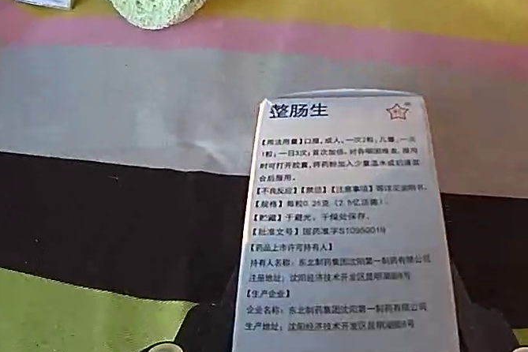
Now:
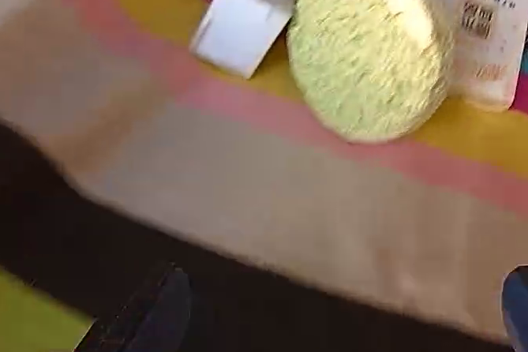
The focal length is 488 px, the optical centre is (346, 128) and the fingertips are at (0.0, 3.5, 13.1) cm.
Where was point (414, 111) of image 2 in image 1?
out of view
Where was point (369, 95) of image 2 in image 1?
out of view
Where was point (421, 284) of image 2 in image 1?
[223, 142]
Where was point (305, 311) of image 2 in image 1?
[115, 190]
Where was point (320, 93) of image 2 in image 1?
out of view
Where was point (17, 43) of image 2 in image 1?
out of view
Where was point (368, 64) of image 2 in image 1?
out of view
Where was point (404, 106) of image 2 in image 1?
out of view
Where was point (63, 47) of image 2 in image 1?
out of view
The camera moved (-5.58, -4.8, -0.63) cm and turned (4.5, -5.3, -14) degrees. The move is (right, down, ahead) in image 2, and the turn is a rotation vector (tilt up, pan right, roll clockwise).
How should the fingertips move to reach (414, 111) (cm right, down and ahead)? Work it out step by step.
Match in image 1: out of view, so can't triangulate
Estimated depth ~ 19.1 cm
Right of the camera = (x - centre x) * depth / focal length = (414 - 346) * 19.1 / 488 = 2.7 cm
Down from the camera = (y - centre y) * depth / focal length = (111 - 128) * 19.1 / 488 = -0.7 cm
From the fingertips = (right, down, depth) - fingertips = (2.7, -0.7, 19.1) - (0.0, 3.5, 13.1) = (2.7, -4.2, 6.0) cm
Would the fingertips close on that exact spot? no
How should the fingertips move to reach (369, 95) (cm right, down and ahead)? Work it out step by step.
Match in image 1: out of view, so can't triangulate
Estimated depth ~ 20.1 cm
Right of the camera = (x - centre x) * depth / focal length = (369 - 346) * 20.1 / 488 = 0.9 cm
Down from the camera = (y - centre y) * depth / focal length = (95 - 128) * 20.1 / 488 = -1.4 cm
From the fingertips = (right, down, depth) - fingertips = (0.9, -1.4, 20.1) - (0.0, 3.5, 13.1) = (0.9, -4.9, 7.0) cm
Would the fingertips close on that exact spot? no
